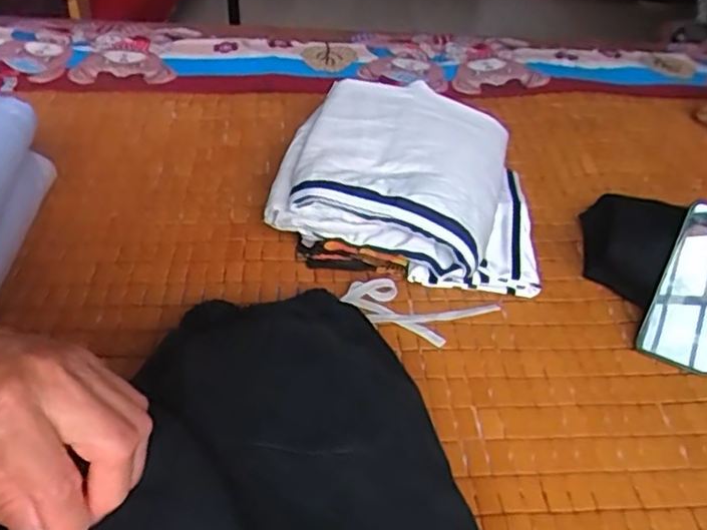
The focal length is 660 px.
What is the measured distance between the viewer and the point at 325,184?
68.5 centimetres

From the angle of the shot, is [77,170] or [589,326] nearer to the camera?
[589,326]

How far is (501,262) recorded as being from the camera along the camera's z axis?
29.37 inches

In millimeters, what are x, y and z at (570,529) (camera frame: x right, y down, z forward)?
(175, 214, 533)

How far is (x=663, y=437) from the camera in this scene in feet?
2.00

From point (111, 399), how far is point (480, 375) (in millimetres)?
426

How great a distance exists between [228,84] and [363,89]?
0.33m

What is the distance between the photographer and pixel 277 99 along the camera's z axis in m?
1.01

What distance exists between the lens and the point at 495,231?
753 millimetres

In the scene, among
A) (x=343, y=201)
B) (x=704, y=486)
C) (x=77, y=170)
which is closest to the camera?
(x=704, y=486)

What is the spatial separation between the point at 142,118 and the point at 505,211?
21.44 inches

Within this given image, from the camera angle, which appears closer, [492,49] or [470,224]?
[470,224]

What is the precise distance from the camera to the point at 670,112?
3.324ft

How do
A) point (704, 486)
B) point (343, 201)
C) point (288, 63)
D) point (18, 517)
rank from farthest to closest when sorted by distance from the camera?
point (288, 63) → point (343, 201) → point (704, 486) → point (18, 517)

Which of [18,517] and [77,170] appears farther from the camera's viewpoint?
[77,170]

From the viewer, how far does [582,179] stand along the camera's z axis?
0.89 m

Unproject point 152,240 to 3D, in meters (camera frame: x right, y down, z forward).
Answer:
(-0.235, -0.028, 0.773)

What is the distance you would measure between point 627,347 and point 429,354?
8.26 inches

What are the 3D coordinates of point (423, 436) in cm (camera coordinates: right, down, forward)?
(5.1, 12.4, 47.8)

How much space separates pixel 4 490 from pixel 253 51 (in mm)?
989

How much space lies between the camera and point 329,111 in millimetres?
816

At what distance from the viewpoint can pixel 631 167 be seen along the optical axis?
911mm

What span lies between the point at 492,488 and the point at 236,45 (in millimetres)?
898
